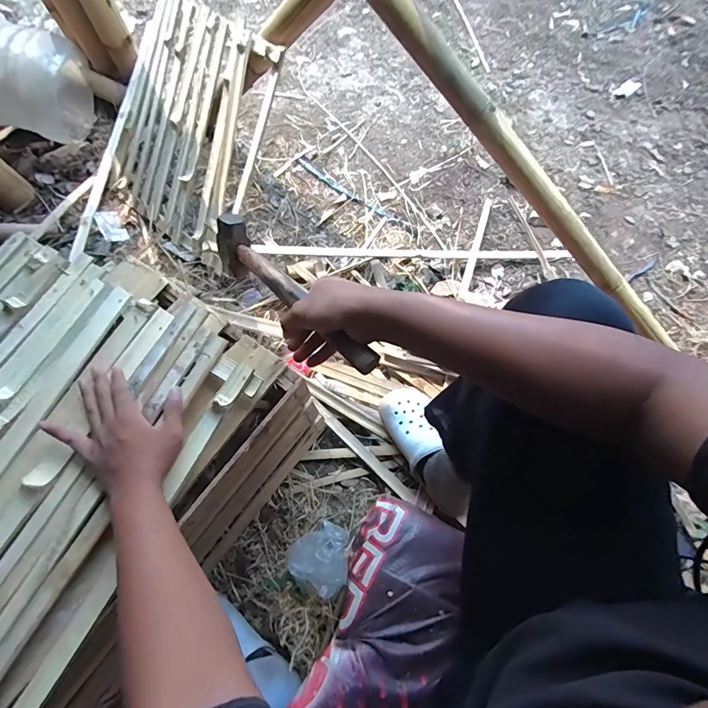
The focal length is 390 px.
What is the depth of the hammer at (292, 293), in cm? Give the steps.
Opposite edges: (217, 219), (369, 373)
Actual size parallel to the image plane ≈ 25.2 cm
Size in pixels = sqrt((369 - 217)^2 + (373 - 219)^2) = 216 px
Distance = focal length * actual size / size in pixels = 390 * 25.2 / 216 = 45.5 cm
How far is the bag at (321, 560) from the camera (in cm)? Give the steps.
Opposite edges: (324, 521), (324, 599)
Actual size parallel to the image plane ≈ 14.6 cm
Size in pixels = 599 - 521 = 78 px
Distance = focal length * actual size / size in pixels = 390 * 14.6 / 78 = 73.0 cm
